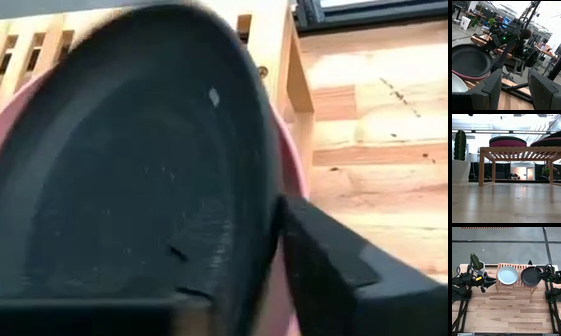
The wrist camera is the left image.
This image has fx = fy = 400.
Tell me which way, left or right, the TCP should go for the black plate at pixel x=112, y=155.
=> left
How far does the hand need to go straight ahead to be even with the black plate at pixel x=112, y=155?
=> 8.5 cm
